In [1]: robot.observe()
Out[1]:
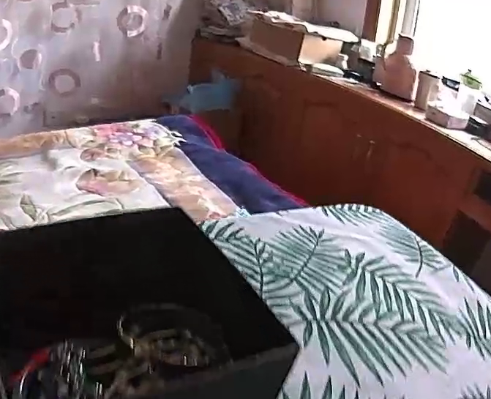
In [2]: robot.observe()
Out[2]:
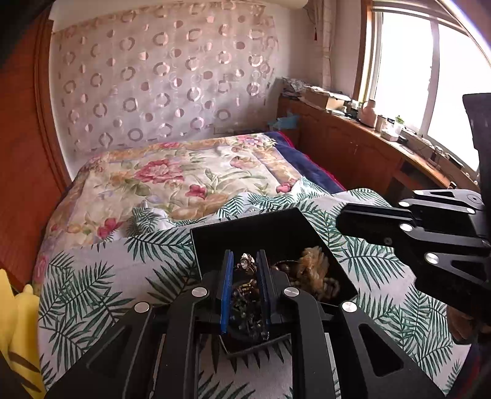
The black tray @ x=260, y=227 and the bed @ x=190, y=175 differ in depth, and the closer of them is the black tray.
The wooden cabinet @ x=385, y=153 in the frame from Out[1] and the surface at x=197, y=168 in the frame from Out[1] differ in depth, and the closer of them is the surface at x=197, y=168 in the frame from Out[1].
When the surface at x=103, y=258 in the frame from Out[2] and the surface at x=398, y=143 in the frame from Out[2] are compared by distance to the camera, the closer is the surface at x=103, y=258 in the frame from Out[2].
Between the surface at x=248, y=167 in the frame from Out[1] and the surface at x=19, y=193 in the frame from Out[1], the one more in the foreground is the surface at x=19, y=193 in the frame from Out[1].
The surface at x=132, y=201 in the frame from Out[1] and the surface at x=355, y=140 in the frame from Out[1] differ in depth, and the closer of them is the surface at x=132, y=201 in the frame from Out[1].
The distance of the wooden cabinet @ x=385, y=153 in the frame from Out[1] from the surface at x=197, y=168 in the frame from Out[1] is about 0.65 meters.
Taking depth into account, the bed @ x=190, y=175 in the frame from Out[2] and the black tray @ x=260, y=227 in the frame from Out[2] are 0.75 meters apart.
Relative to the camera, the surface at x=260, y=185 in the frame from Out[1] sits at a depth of 1.18 meters.
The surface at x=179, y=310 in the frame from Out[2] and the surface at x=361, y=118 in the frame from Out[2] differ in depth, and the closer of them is the surface at x=179, y=310 in the frame from Out[2].
